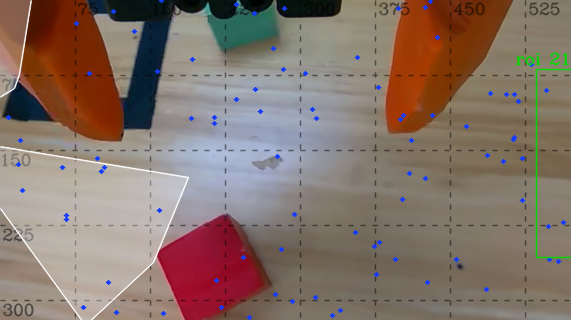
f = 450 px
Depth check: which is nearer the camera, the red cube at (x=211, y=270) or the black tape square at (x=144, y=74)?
It looks like the red cube is nearer.
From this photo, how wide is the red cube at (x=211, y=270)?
Probably around 43 mm.
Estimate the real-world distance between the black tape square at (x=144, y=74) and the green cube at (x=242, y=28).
Estimated: 73 mm.
